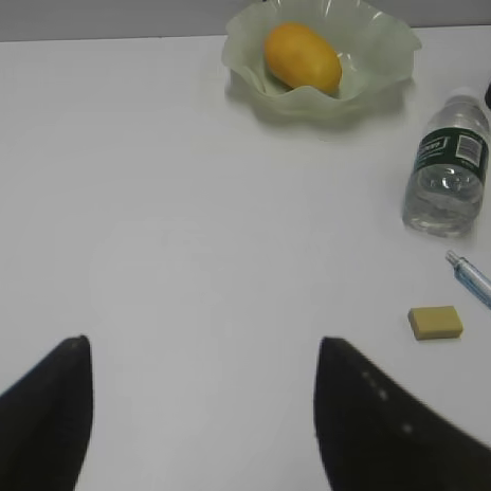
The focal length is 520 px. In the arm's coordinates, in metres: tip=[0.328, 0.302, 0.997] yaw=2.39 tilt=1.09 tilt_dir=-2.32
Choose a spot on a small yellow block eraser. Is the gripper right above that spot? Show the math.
Small yellow block eraser: pixel (434, 323)
Spot straight below the gripper: below the picture
Error right in the picture ~ 0.174 m
Error up in the picture ~ 0.153 m
Picture right, in the arm's axes = (cos(yaw), sin(yaw)) = (cos(2.39), sin(2.39)) = (-0.731, 0.683)
Picture up, in the arm's axes = (-sin(yaw), cos(yaw)) = (-0.683, -0.731)
Move = error right * picture right + error up * picture up = 0.174 * (-0.731, 0.683) + 0.153 * (-0.683, -0.731) = (-0.232, 0.007) m
Target = tip + move = (0.328, 0.302) + (-0.232, 0.007) = (0.096, 0.309) m
Distance to move = sqrt((-0.232)**2 + 0.007**2) = 0.232 m
Lined up (within 0.02 m)? 0.232 >= 0.02, so no
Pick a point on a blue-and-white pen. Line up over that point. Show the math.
Blue-and-white pen: pixel (487, 297)
Spot straight below the gripper: below the picture
Error right in the picture ~ 0.225 m
Error up in the picture ~ 0.180 m
Picture right, in the arm's axes = (cos(yaw), sin(yaw)) = (cos(2.39), sin(2.39)) = (-0.731, 0.683)
Picture up, in the arm's axes = (-sin(yaw), cos(yaw)) = (-0.683, -0.731)
Move = error right * picture right + error up * picture up = 0.225 * (-0.731, 0.683) + 0.180 * (-0.683, -0.731) = (-0.287, 0.022) m
Target = tip + move = (0.328, 0.302) + (-0.287, 0.022) = (0.041, 0.324) m
Distance to move = sqrt((-0.287)**2 + 0.022**2) = 0.288 m
Lined up before the move (within 0.02 m)? 0.288 >= 0.02, so no
